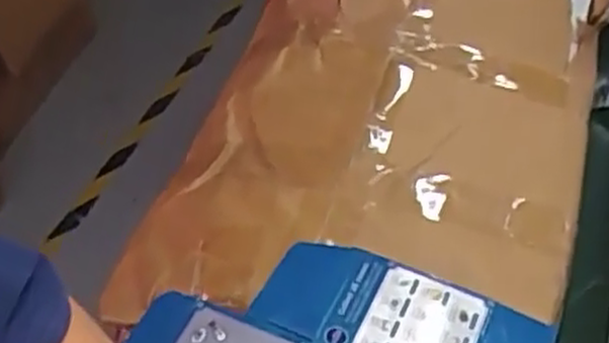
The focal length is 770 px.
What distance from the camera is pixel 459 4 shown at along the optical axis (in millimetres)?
750

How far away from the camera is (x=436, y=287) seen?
49.7 centimetres

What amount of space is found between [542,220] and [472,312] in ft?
0.517

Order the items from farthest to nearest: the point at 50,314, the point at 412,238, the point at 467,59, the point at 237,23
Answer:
1. the point at 237,23
2. the point at 467,59
3. the point at 412,238
4. the point at 50,314

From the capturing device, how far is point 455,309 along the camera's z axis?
1.595 ft

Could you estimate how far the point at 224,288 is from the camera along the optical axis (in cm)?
56.8

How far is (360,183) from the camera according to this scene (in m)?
0.615

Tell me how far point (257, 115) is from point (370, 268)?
0.250 metres

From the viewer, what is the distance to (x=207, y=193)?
638mm

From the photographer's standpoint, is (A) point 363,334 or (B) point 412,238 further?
(B) point 412,238

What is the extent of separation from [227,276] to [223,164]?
0.117 metres

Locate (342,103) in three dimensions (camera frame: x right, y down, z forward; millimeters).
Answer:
(33, -59, 675)

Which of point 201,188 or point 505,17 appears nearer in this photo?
point 201,188

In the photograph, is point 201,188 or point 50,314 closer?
point 50,314

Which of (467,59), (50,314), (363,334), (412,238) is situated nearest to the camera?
(50,314)

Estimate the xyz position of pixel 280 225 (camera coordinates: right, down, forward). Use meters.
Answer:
(-0.019, 0.042, 0.604)

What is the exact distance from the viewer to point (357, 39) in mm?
738

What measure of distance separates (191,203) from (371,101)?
0.180m

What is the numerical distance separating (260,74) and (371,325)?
0.319 metres

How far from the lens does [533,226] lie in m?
0.606

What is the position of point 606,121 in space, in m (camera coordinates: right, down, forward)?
(0.311, -0.052, 0.807)

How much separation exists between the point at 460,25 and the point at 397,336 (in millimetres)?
369

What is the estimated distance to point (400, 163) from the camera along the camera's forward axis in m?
0.634
